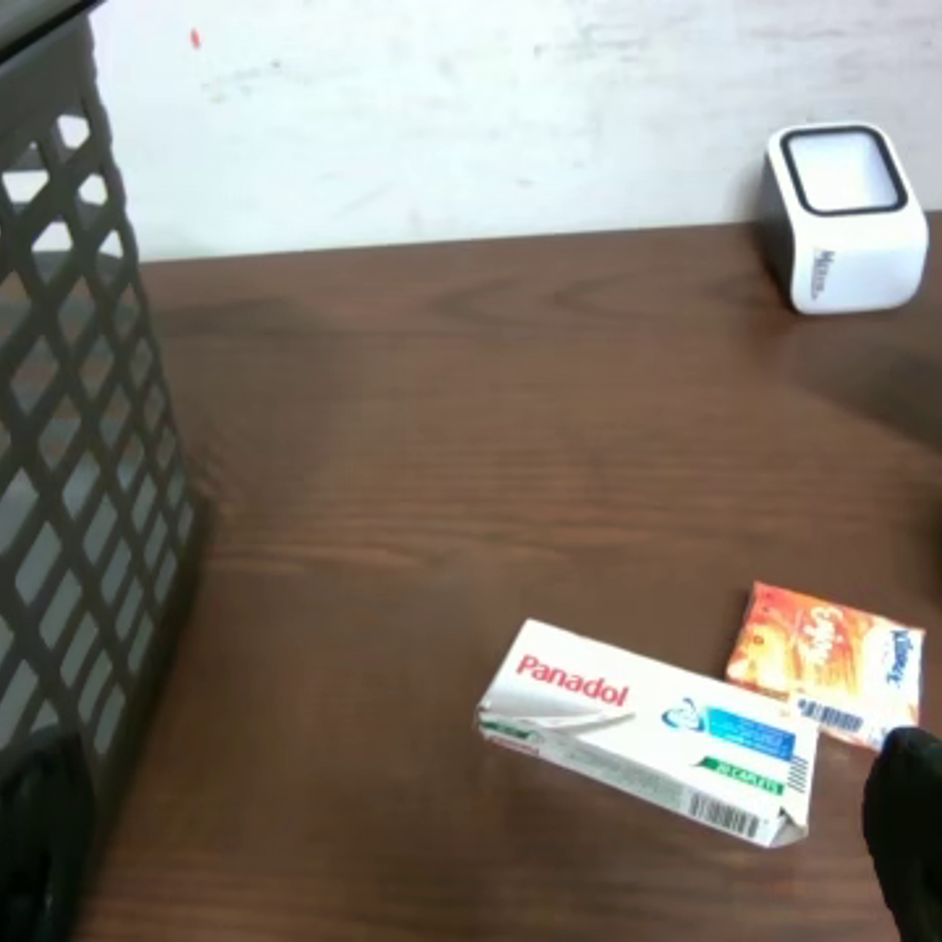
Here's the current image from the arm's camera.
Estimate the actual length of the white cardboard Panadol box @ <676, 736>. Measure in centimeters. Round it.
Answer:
Roughly 13 cm.
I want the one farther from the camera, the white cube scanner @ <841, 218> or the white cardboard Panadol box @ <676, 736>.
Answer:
The more distant is the white cube scanner.
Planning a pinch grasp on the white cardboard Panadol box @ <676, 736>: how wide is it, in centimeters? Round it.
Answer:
Probably around 5 cm.
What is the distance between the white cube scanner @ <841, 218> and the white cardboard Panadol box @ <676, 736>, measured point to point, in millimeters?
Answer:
~368 mm
